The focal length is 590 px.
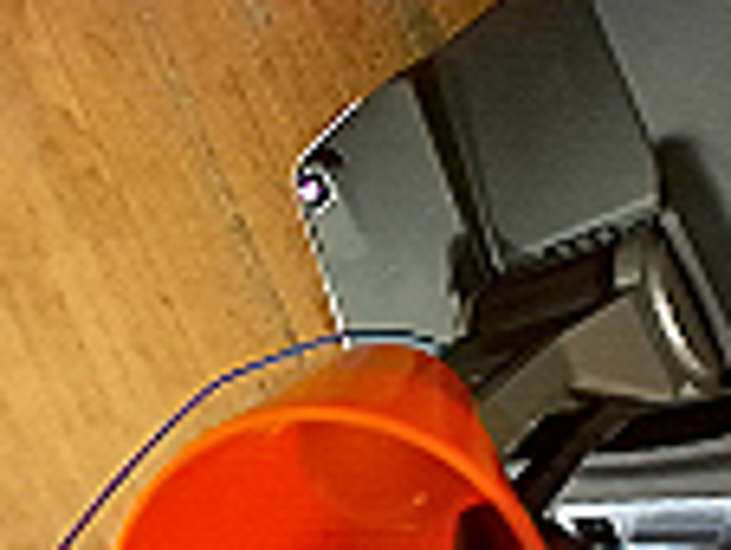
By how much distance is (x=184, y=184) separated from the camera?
1369 millimetres

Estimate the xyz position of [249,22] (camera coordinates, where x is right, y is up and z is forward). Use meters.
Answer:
(-0.210, 0.461, 1.084)

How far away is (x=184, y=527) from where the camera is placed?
0.156 meters

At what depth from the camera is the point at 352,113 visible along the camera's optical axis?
0.654m

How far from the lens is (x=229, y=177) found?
49.49 inches

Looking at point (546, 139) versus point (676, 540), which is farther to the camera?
point (546, 139)

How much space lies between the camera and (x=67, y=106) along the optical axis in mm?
1616

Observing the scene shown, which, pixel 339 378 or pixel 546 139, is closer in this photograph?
pixel 339 378

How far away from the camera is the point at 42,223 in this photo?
76.80 inches

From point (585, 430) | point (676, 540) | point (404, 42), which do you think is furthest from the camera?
point (404, 42)

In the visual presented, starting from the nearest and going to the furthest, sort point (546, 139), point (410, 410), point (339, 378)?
point (410, 410) → point (339, 378) → point (546, 139)

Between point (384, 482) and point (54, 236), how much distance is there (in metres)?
2.008

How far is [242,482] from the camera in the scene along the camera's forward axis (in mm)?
162

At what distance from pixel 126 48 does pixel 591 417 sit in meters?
1.351

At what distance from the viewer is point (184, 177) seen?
4.469ft

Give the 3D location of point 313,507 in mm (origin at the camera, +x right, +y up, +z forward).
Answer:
(-15, -70, 177)

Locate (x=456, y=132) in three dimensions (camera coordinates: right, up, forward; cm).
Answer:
(9.3, 14.6, 59.3)

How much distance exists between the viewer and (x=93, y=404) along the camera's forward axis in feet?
7.082

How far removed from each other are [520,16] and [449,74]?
0.094 m

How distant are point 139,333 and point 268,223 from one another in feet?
2.468

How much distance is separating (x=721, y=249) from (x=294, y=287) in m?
0.917

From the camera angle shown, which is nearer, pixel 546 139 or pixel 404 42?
pixel 546 139

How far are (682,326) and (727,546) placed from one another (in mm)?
193
